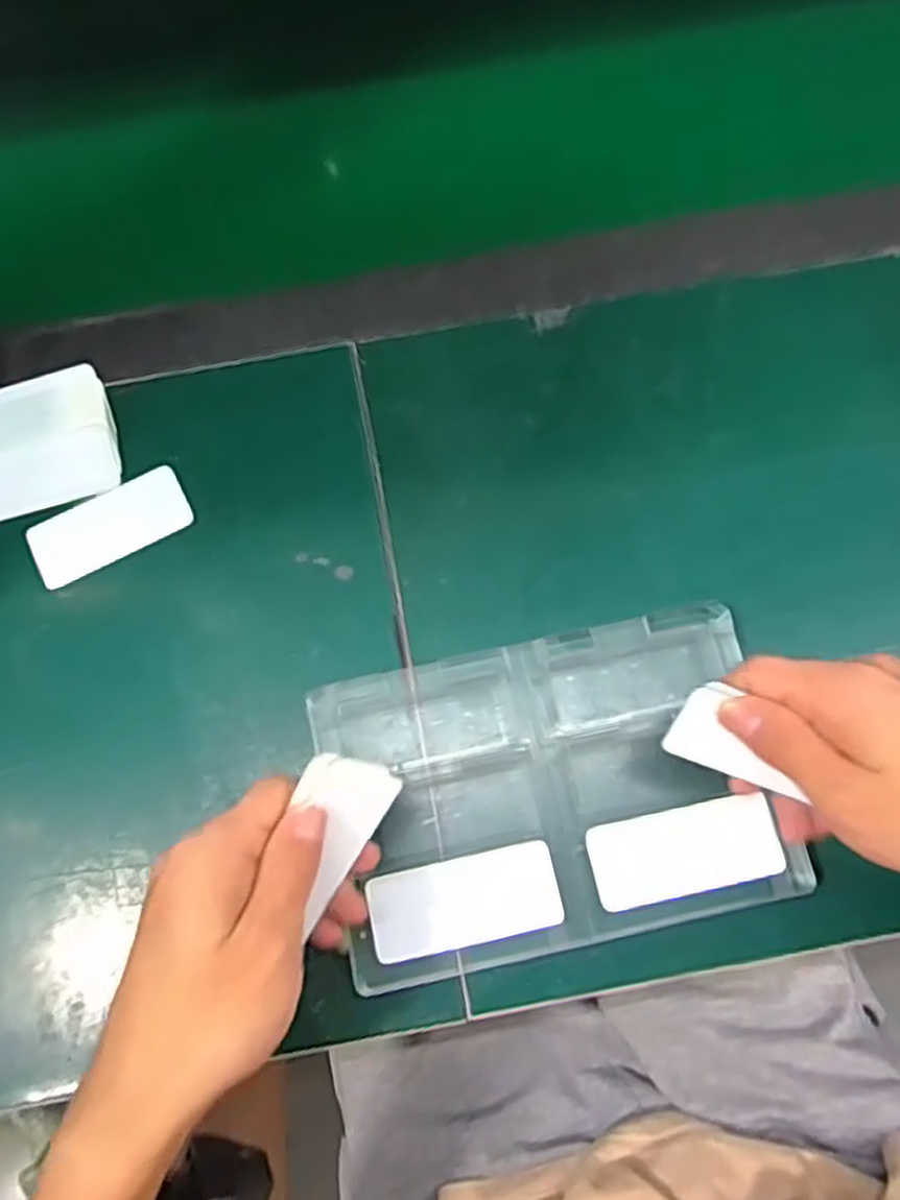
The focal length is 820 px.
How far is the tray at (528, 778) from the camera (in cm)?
37.7
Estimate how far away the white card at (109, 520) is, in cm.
42.9
